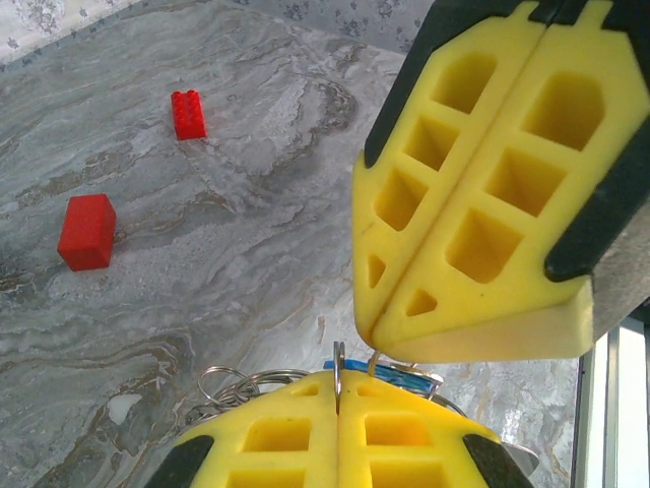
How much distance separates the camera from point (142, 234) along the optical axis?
0.359 m

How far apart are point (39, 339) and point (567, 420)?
15.45 inches

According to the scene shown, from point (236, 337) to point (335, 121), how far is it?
0.296 meters

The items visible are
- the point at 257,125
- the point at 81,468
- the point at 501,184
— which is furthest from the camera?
the point at 257,125

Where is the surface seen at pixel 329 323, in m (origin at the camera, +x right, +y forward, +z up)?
(0.000, 0.319, -0.063)

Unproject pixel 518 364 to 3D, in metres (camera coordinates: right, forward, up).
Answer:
(0.147, 0.310, -0.094)

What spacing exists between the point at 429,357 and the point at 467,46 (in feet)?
0.190

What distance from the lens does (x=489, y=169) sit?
6.4 centimetres

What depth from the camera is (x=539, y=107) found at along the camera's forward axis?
0.062m

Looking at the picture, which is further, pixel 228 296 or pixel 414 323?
pixel 228 296

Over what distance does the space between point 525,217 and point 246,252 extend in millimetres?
314

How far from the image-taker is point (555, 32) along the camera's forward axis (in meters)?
0.061

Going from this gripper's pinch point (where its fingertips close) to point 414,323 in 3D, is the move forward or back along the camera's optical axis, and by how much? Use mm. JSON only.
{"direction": "back", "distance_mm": 23}

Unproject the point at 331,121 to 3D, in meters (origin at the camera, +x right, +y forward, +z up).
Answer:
(0.002, 0.486, 0.150)

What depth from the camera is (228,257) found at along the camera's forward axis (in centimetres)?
35.2

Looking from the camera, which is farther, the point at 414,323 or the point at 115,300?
the point at 115,300

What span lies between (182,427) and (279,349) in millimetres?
84

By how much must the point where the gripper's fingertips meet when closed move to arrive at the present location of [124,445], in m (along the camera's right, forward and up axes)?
(-0.134, 0.162, -0.095)

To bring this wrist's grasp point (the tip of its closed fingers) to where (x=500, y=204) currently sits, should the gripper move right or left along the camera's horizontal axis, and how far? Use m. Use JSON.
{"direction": "right", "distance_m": 0.026}

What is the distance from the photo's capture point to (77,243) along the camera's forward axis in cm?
31.3

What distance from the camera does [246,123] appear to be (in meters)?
0.470

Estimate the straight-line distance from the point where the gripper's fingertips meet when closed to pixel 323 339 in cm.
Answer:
22.1

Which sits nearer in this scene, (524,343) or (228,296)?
(524,343)

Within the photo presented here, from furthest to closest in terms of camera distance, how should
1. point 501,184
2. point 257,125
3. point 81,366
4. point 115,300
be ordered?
point 257,125 > point 115,300 > point 81,366 > point 501,184

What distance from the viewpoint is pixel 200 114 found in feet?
1.456

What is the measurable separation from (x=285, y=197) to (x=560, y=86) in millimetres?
351

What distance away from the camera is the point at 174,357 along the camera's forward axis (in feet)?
0.962
